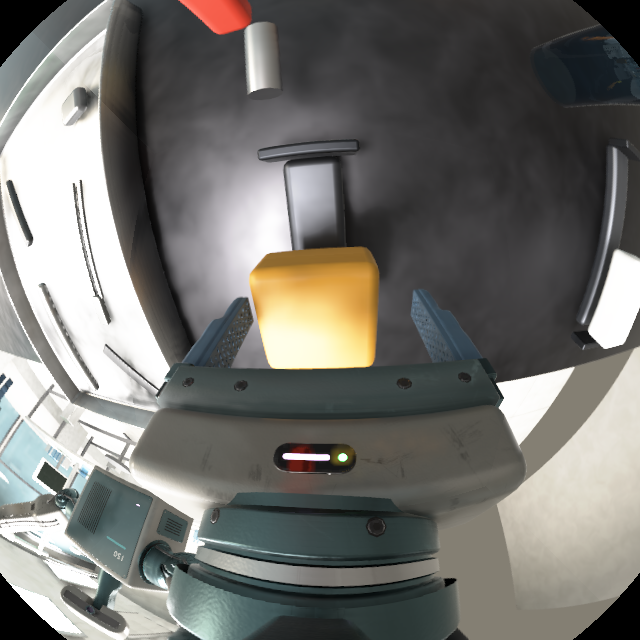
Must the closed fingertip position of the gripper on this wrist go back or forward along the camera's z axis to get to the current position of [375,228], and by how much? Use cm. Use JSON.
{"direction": "forward", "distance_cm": 5.8}

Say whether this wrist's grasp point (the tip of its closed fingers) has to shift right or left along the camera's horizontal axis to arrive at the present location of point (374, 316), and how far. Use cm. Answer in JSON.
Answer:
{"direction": "right", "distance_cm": 2.9}

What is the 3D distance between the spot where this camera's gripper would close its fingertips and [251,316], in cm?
5.6

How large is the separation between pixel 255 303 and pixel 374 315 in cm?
8.0

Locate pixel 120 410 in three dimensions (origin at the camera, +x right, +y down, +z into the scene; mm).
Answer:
(-454, 206, 403)

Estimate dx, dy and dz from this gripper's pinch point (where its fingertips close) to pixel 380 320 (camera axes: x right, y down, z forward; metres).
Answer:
(0.062, 0.010, 0.113)

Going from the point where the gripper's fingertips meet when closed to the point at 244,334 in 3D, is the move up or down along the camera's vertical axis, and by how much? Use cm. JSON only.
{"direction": "down", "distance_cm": 1.9}

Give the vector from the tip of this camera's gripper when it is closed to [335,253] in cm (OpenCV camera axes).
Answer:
(0.4, -3.6, 0.1)

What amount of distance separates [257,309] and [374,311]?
7.8cm

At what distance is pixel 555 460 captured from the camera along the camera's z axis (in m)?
2.51

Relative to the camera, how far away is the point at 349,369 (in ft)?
0.25

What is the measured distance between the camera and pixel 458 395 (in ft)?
0.20

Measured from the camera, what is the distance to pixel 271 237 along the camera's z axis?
0.23m

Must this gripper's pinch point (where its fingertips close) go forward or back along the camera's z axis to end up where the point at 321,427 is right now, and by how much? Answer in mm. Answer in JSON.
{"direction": "back", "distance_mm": 105}

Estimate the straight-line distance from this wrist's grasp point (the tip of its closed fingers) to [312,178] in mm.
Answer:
103

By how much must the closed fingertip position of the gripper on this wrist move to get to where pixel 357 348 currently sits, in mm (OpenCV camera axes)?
(20, 30, 10)

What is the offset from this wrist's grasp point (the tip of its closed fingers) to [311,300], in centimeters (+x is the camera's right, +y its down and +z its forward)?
(-1.2, -0.3, -0.9)

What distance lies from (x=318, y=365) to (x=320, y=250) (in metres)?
0.09

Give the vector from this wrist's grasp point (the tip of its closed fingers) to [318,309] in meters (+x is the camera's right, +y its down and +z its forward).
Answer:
(-0.008, 0.003, -0.005)

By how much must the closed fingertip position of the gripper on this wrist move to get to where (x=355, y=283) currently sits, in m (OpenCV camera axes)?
(0.015, -0.012, -0.016)
